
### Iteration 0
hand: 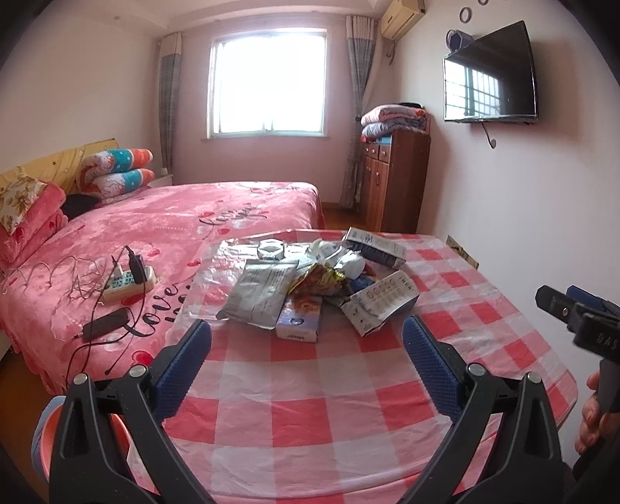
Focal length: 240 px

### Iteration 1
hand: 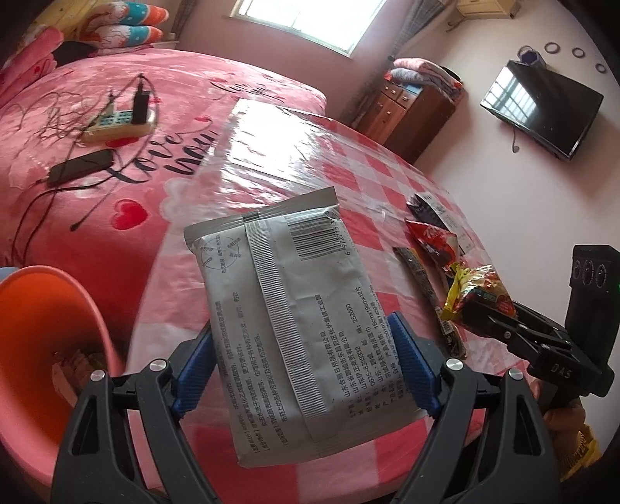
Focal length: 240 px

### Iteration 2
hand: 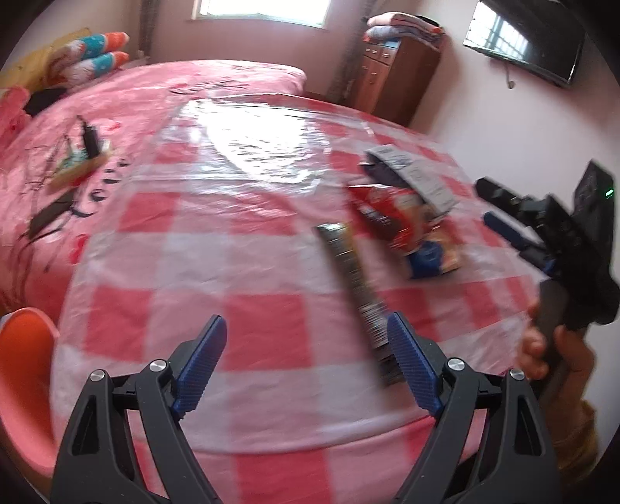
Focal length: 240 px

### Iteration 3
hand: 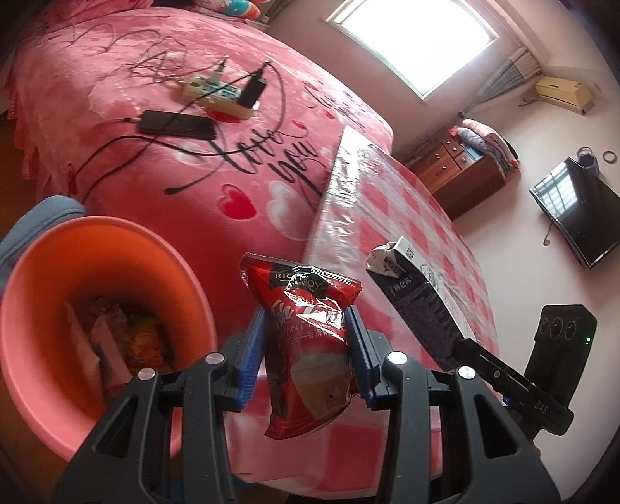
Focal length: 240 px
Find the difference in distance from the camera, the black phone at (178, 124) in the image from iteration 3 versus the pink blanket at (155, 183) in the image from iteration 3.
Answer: Close to 6.4 cm.
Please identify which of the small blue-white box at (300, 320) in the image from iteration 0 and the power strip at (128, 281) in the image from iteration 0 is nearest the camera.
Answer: The small blue-white box is closer to the camera.
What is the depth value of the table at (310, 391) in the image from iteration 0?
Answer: I'd say 23.0 cm.
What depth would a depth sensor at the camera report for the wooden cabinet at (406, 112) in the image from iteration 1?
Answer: The camera is 133.0 cm from the wooden cabinet at (406, 112) in the image from iteration 1.
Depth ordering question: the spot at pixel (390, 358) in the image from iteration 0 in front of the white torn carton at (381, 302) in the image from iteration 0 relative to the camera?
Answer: yes
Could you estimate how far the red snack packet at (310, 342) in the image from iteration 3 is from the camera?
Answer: Close to 9.6 cm.
